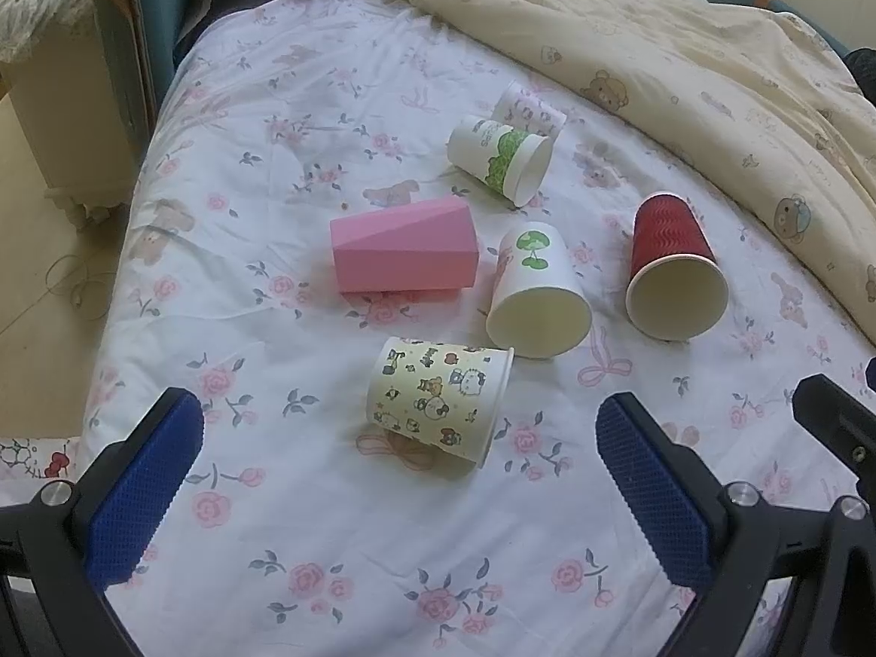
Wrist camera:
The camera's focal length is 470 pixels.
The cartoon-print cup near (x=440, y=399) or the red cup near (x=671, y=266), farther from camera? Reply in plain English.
The red cup, it's more distant.
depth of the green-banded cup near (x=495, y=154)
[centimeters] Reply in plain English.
Maybe 38.9 centimeters.
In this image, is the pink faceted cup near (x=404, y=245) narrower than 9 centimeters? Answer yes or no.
yes
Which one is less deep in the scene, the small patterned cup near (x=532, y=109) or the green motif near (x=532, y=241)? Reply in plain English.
It's the green motif.
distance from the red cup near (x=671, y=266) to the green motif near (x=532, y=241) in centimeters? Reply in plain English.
Around 10.9 centimeters.
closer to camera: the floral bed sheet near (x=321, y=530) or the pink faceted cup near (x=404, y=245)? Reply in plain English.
The floral bed sheet is closer to the camera.
